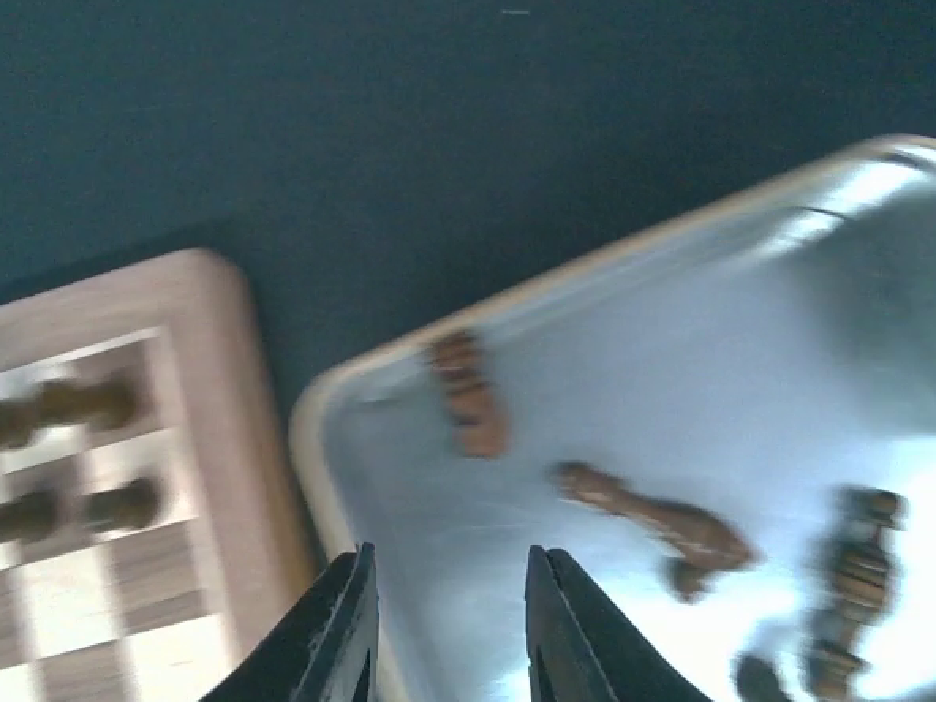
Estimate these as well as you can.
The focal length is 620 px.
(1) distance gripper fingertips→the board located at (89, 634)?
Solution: 15.4 cm
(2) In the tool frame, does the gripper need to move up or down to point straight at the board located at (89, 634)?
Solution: down
